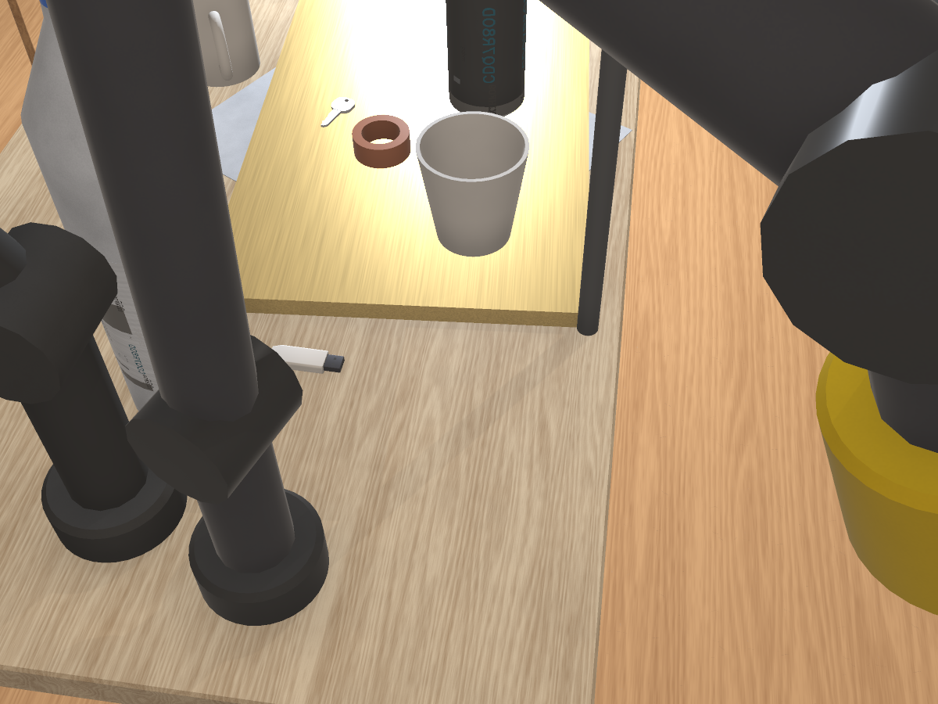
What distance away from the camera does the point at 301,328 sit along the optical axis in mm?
772

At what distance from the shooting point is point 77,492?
24.28 inches

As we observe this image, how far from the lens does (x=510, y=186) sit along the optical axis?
74.9 cm

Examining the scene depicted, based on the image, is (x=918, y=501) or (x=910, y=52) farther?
(x=918, y=501)

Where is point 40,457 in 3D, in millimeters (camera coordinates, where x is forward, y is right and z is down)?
(699, -283, 69)

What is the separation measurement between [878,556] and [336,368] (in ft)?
1.64

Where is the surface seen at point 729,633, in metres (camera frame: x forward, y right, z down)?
(1.443, 0.356, 0.385)

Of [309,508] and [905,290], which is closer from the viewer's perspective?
[905,290]

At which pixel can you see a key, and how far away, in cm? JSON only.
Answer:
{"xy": [338, 109], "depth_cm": 92.0}

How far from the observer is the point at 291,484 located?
68.1 centimetres

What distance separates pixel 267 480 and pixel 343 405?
0.18 meters

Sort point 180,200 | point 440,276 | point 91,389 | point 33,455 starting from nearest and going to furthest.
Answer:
1. point 180,200
2. point 91,389
3. point 33,455
4. point 440,276

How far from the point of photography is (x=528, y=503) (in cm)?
66.9

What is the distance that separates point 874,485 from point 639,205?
5.974 ft

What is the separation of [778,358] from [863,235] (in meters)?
1.64

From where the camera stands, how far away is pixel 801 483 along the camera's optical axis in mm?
1604

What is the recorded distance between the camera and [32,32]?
8.128 feet

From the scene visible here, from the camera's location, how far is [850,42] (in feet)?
0.64
